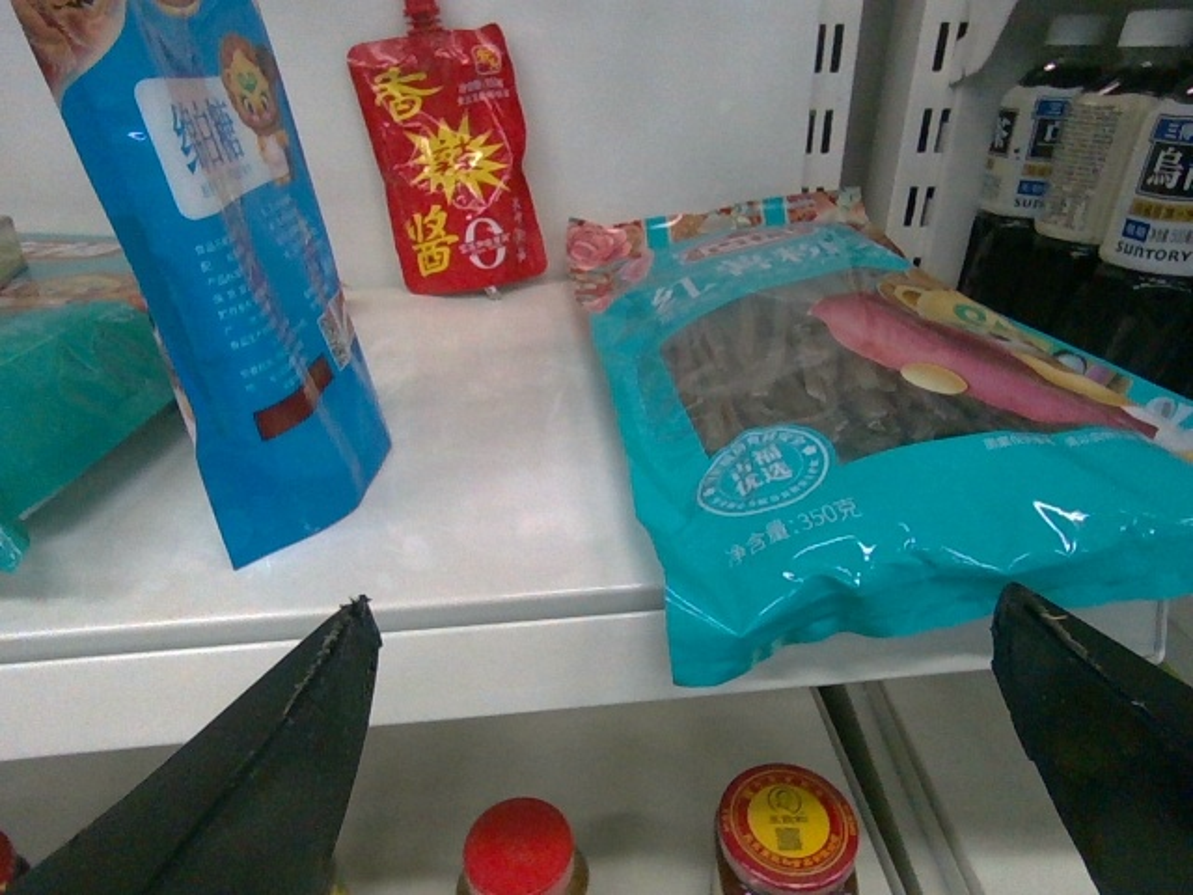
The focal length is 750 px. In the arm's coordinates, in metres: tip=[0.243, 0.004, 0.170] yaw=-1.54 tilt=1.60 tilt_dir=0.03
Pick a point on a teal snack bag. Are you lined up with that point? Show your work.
Teal snack bag: at (860, 452)
Where the gripper would land if lowered straight down: below the image
Error right in the image ≈ 0.066 m
Error up in the image ≈ 0.122 m
Image right, in the arm's axes = (cos(yaw), sin(yaw)) = (cos(-1.54), sin(-1.54)) = (0.031, -1.000)
Image up, in the arm's axes = (-sin(yaw), cos(yaw)) = (1.000, 0.031)
Move = error right × image right + error up × image up = 0.066 × (0.031, -1.000) + 0.122 × (1.000, 0.031) = (0.124, -0.062) m
New position = tip + move = (0.243, 0.004) + (0.124, -0.062) = (0.367, -0.058) m
Distance to move = √(0.124² + (-0.062)²) = 0.139 m
Lined up (within 0.02 m)? 0.139 ≥ 0.02, so no
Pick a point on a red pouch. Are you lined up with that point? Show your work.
Red pouch: at (437, 92)
Where the gripper would land if lowered straight down: below the image
Error right in the image ≈ -0.109 m
Error up in the image ≈ 0.422 m
Image right, in the arm's axes = (cos(yaw), sin(yaw)) = (cos(-1.54), sin(-1.54)) = (0.031, -1.000)
Image up, in the arm's axes = (-sin(yaw), cos(yaw)) = (1.000, 0.031)
Move = error right × image right + error up × image up = -0.109 × (0.031, -1.000) + 0.422 × (1.000, 0.031) = (0.419, 0.122) m
New position = tip + move = (0.243, 0.004) + (0.419, 0.122) = (0.662, 0.126) m
Distance to move = √(0.419² + 0.122²) = 0.436 m
Lined up (within 0.02 m)? 0.436 ≥ 0.02, so no
